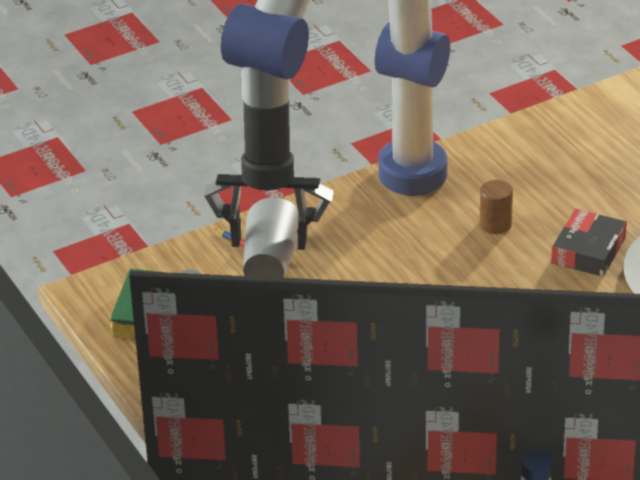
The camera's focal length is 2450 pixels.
Of the pair the cylinder at <496, 206> and pixel <284, 407>, the one farther out is the cylinder at <496, 206>.
In terms of distance to the camera, between pixel <208, 381> and the box at <589, 242> the larger belongs to the box at <589, 242>.
The cup at <270, 238> is at a depth of 9.3 feet.
The camera depth at pixel <277, 113> is 9.0 feet.
The camera's distance to pixel <233, 193> comes out to 9.2 feet.
The estimated depth of pixel <512, 195> from the camera is 10.3 feet.
